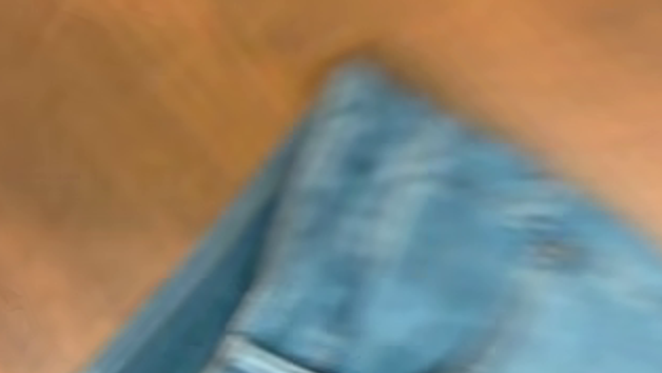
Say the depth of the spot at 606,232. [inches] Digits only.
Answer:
11
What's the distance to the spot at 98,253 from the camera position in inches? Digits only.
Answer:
12
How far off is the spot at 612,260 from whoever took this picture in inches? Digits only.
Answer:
11
